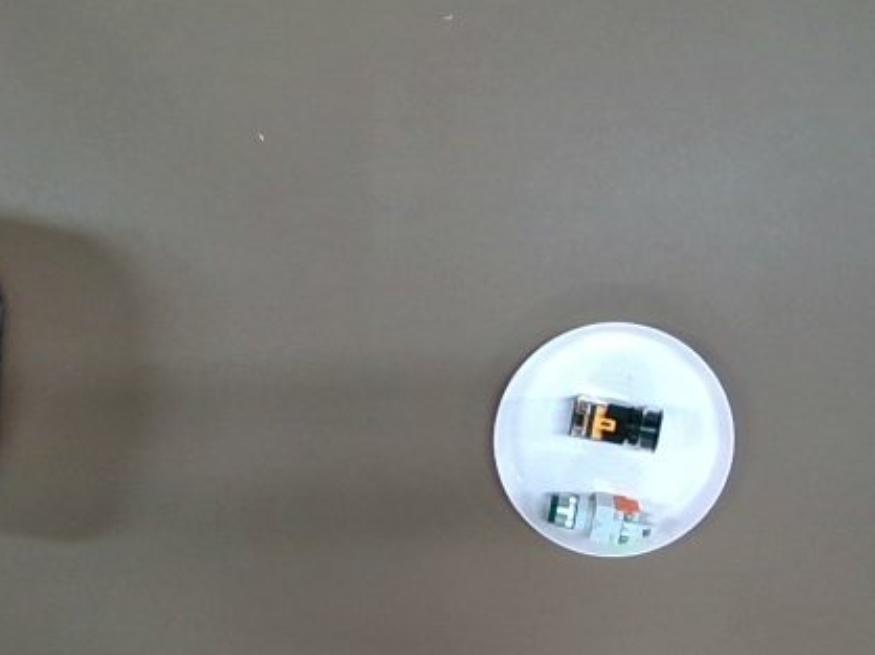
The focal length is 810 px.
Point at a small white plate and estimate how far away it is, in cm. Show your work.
Location: (622, 363)
Opposite edges: (495, 439), (733, 439)
Span in the image = 733 - 495 = 238 px
Real span ≈ 18.5 cm
Depth = focal length · real span / span in the image = 810 · 18.5 / 238 = 63.0 cm
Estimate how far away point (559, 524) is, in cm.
63.3
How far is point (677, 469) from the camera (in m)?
0.64
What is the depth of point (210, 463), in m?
0.66
